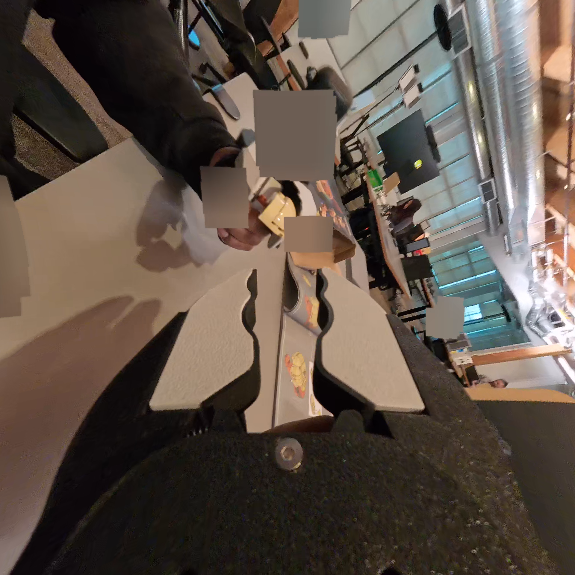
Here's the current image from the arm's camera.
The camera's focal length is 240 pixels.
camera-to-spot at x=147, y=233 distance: 266 millimeters
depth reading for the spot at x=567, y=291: 4670 millimeters
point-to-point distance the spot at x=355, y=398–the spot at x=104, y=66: 378 millimeters
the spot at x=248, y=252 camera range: 402 millimeters
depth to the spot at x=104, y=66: 249 millimeters
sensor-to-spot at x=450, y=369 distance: 4115 millimeters
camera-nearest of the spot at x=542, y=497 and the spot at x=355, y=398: The spot at x=355, y=398
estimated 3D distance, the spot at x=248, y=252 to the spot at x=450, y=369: 4895 millimeters
